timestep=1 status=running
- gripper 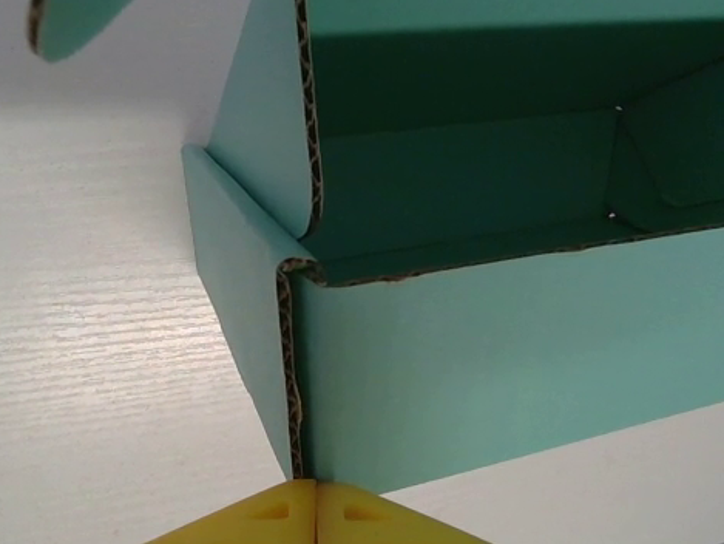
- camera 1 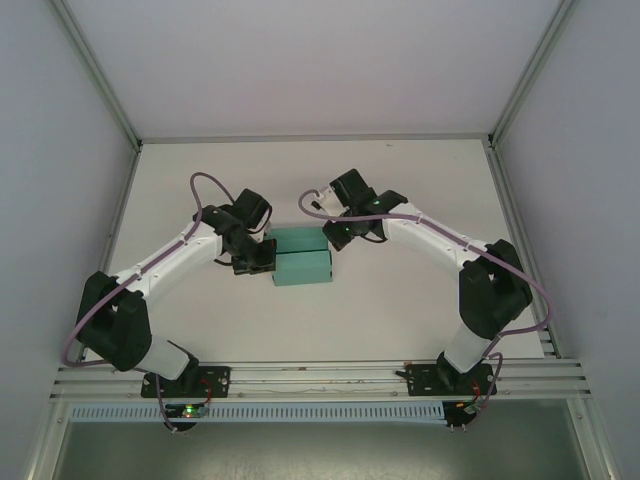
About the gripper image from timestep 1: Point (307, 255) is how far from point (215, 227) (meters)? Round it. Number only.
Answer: 0.05
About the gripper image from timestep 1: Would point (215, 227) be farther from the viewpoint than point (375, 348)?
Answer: yes
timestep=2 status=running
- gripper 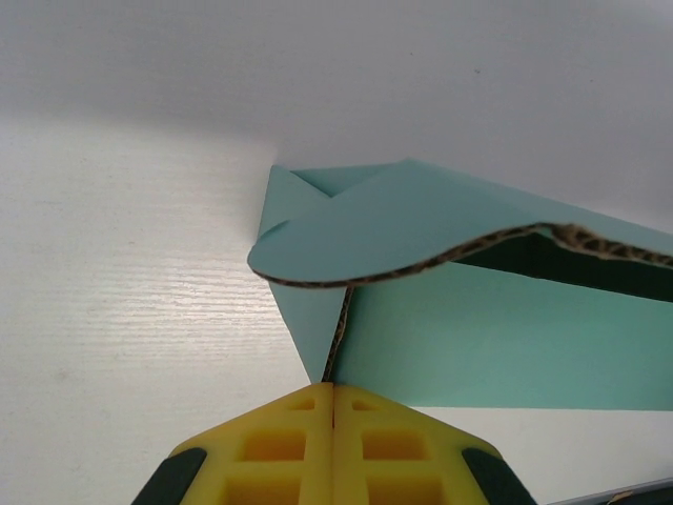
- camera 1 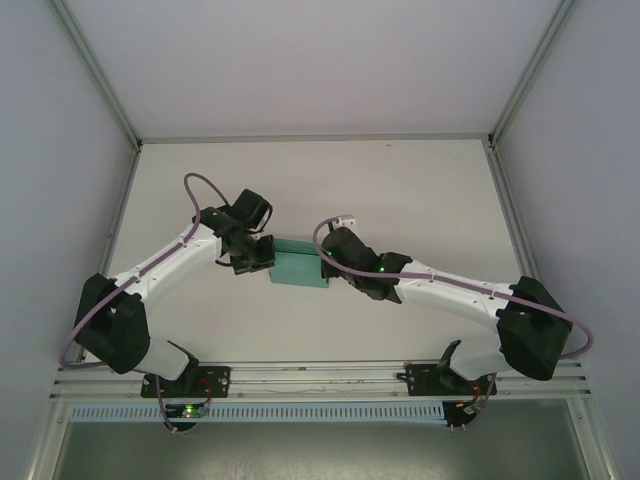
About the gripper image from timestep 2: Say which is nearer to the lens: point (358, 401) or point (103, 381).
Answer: point (358, 401)
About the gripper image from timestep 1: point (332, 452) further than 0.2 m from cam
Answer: no
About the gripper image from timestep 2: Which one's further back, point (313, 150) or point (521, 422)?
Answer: point (521, 422)
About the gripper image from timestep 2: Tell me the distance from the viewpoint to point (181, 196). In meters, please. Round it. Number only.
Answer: 0.16
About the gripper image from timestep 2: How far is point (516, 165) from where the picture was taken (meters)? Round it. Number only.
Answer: 0.21
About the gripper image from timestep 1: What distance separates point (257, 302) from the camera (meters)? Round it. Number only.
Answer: 0.09
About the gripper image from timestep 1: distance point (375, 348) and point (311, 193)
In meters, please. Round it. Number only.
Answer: 0.02
